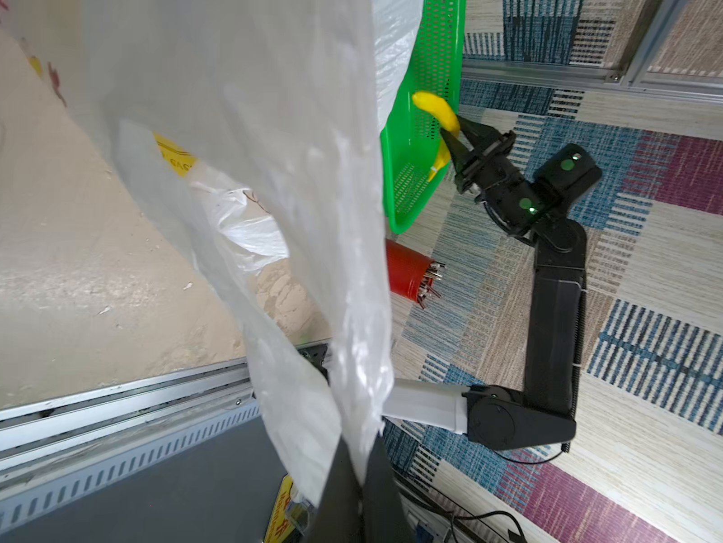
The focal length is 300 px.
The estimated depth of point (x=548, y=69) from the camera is 0.700 meters.
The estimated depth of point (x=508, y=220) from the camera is 0.458 meters.
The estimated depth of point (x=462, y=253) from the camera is 0.799 meters.
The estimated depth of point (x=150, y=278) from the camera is 0.323 meters.
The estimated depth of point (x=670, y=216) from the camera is 0.598 meters.
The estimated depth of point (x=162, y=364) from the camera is 0.371 meters.
